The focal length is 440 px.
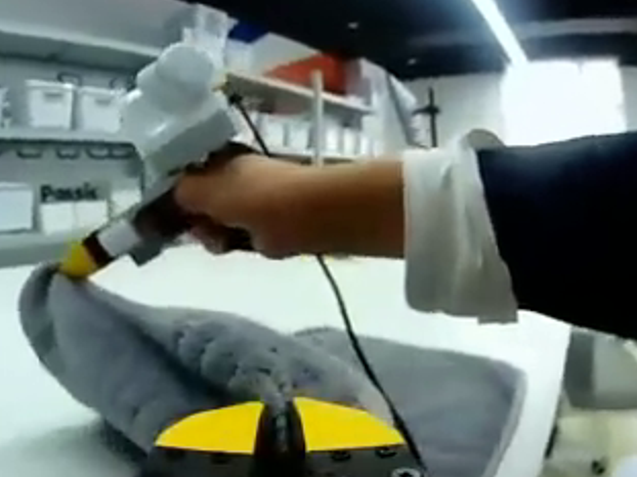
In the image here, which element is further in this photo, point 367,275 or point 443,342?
point 367,275

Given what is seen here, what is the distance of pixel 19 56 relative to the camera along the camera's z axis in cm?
208.4

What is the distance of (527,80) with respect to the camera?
5345 millimetres

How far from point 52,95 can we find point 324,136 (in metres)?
2.782

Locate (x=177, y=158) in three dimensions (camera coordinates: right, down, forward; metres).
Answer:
(-0.098, -0.055, 0.288)

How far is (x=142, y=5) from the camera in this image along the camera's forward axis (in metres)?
2.889

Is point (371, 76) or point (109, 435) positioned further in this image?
point (371, 76)

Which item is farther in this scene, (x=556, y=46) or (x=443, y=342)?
(x=556, y=46)

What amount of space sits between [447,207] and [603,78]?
626.5 centimetres

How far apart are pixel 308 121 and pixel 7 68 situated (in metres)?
2.708

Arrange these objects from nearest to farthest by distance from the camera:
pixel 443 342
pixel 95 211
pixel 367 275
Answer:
pixel 443 342 < pixel 367 275 < pixel 95 211

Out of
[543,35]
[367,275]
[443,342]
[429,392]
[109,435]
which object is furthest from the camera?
[543,35]

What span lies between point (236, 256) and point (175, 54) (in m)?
1.044

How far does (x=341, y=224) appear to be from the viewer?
0.262 m

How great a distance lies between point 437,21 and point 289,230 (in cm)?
485.3

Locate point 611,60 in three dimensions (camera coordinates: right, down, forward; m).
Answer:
(4.123, -2.335, 4.611)

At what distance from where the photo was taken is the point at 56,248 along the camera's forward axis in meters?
2.305

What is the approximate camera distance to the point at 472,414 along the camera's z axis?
372 millimetres

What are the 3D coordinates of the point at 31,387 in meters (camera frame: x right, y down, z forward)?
(-0.302, 0.167, 0.372)

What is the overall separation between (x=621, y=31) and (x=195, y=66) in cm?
592.9

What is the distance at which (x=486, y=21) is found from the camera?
4230 mm

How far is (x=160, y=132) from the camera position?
0.910ft

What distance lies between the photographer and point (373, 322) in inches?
26.42
